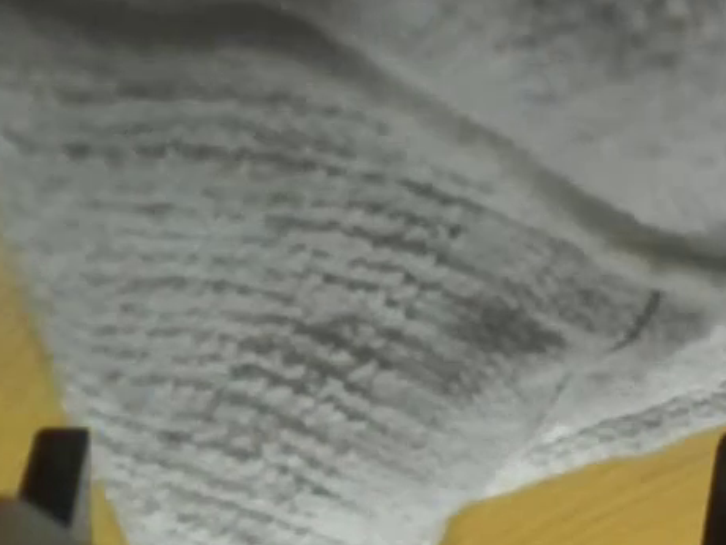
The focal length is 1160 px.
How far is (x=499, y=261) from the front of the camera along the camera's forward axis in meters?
0.163

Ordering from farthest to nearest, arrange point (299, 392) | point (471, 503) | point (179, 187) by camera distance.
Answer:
point (471, 503), point (299, 392), point (179, 187)

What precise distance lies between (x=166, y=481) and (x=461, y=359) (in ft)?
0.180

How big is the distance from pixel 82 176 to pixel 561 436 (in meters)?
0.093

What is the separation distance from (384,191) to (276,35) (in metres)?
0.028

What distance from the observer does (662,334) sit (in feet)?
0.571

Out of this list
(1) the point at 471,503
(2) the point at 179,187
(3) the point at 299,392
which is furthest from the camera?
(1) the point at 471,503

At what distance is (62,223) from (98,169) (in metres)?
0.011

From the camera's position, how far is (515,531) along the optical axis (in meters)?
0.223

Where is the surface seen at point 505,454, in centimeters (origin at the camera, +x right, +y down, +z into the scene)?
(2.3, 3.0, 19.4)

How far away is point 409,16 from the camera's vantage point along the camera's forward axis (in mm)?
138

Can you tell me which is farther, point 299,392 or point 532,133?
point 299,392

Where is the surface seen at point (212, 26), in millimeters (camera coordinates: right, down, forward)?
(-18, -29, 137)

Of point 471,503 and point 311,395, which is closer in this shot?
point 311,395

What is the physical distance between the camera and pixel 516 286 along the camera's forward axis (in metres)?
0.166

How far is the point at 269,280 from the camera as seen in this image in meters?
0.163

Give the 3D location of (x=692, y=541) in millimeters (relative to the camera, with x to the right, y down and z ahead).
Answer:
(60, 50, 225)

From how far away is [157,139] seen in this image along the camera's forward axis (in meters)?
0.145

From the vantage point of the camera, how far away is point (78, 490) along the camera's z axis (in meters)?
0.130

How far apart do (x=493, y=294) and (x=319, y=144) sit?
3.4 cm

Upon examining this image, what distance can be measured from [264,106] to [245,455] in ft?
0.216

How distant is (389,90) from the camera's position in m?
0.147
